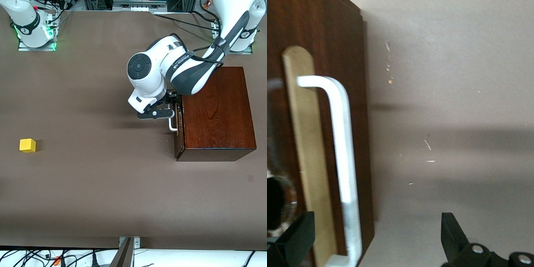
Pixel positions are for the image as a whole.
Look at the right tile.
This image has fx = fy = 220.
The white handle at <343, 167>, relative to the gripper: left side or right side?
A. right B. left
B
